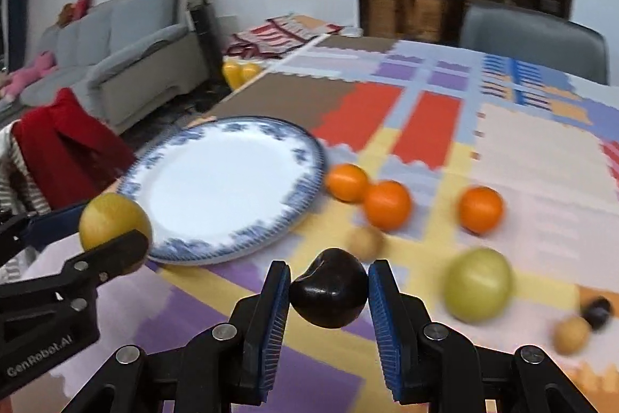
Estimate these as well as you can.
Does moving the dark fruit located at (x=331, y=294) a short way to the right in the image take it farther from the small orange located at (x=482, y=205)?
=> no
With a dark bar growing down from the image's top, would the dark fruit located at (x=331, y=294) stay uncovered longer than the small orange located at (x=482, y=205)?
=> yes
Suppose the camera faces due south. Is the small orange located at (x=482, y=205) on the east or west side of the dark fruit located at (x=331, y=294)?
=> west
